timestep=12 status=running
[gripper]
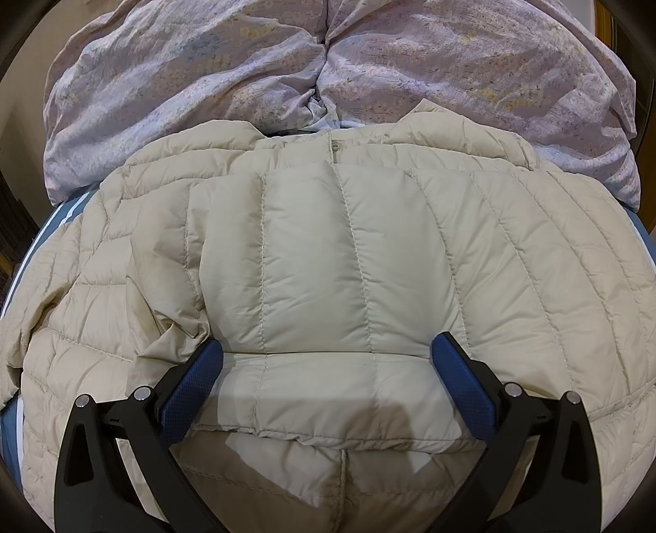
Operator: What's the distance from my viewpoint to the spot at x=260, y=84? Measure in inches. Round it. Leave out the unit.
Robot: 9
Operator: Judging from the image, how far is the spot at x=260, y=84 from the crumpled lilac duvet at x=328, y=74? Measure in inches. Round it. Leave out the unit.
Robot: 3
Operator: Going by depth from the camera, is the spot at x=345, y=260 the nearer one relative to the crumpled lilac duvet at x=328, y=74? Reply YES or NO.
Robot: YES
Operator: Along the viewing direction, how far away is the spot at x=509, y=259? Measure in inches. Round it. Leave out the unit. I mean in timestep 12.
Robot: 4
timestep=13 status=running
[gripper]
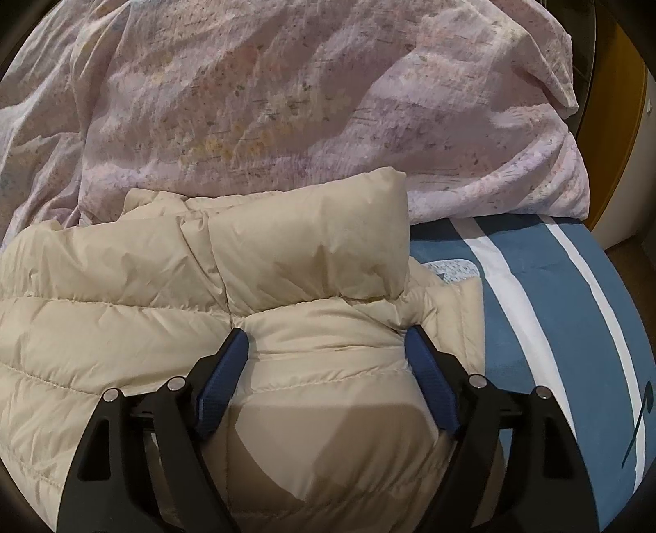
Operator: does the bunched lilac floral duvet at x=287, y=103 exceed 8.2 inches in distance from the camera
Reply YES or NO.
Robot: NO
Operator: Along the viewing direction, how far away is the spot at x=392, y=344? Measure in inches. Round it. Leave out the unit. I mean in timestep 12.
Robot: 4
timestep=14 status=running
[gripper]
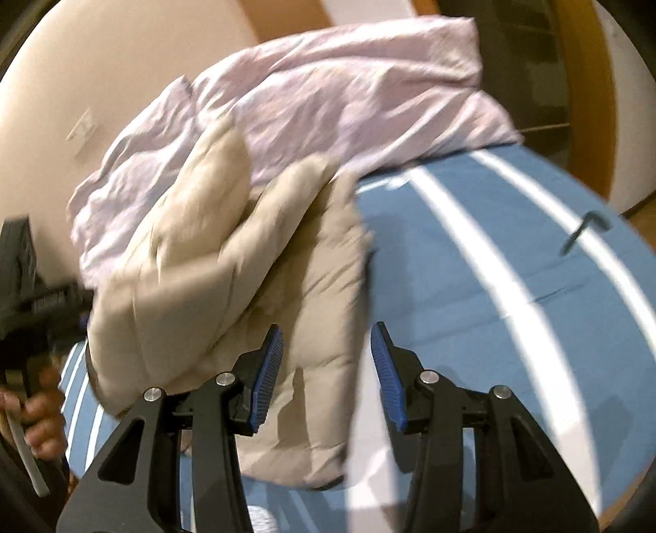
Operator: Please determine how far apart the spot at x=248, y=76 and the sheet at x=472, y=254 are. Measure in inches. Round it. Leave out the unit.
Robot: 18
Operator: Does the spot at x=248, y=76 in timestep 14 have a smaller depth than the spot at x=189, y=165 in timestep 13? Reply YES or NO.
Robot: NO
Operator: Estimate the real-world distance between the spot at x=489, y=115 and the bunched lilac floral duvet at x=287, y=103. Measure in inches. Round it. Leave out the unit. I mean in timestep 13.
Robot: 5
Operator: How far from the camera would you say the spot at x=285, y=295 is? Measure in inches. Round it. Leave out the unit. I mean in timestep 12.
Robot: 4
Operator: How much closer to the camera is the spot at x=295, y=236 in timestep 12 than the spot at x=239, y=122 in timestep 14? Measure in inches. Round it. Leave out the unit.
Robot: 10
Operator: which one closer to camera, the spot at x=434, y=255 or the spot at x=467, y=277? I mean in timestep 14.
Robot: spot at x=467, y=277
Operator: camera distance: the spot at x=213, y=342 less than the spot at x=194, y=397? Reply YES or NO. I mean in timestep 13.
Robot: NO
